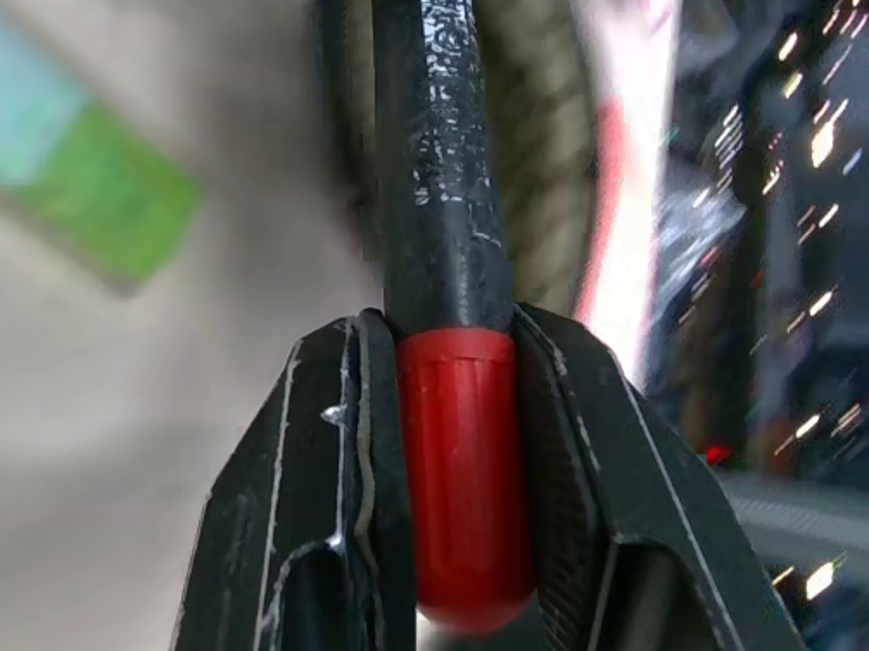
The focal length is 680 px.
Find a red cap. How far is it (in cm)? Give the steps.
Pixel: (456, 373)
Endpoints: (453, 328), (478, 633)
Size in pixels = √((478 - 453)² + (633 - 328)²) = 306 px
Real size ≈ 3.4 cm
Depth = focal length × real size / size in pixels = 680 × 3.4 / 306 = 7.6 cm
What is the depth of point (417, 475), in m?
0.08
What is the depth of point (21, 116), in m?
0.14
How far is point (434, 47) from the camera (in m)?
0.11
